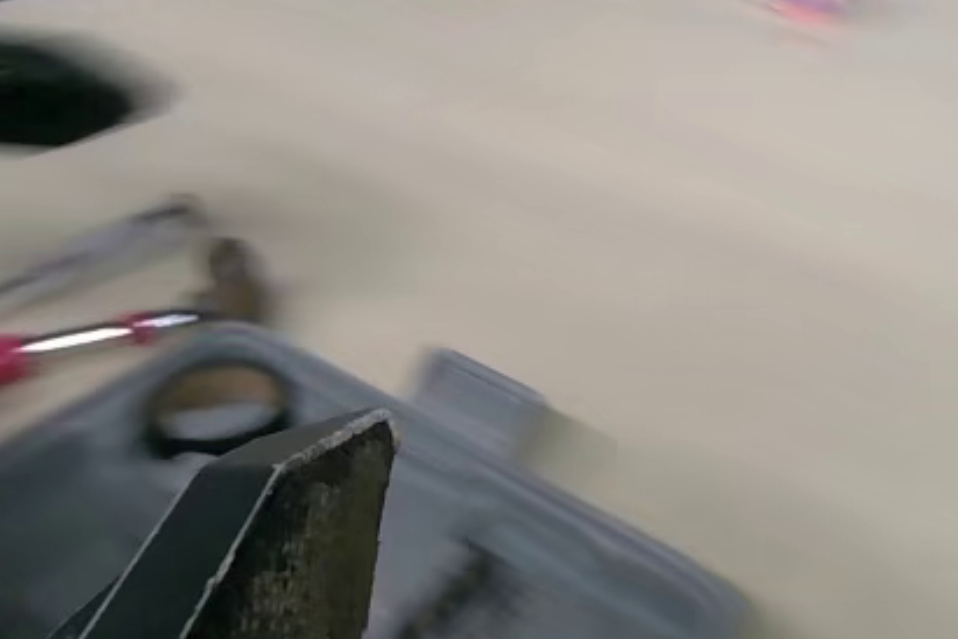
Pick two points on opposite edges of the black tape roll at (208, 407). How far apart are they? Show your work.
True span: about 4.3 cm
Endpoints: (144, 411), (293, 404)
Span in the image = sqrt((293 - 144)^2 + (411 - 404)^2) = 149 px
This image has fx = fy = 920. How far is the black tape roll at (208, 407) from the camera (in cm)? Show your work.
Distance = focal length * true span / span in the image = 920 * 4.3 / 149 = 26.6 cm
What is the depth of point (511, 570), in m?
0.233
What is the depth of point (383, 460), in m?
0.101
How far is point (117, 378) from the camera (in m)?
0.280
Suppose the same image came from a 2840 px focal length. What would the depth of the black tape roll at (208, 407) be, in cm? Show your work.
Distance = focal length * true span / span in the image = 2840 * 4.3 / 149 = 82.0 cm
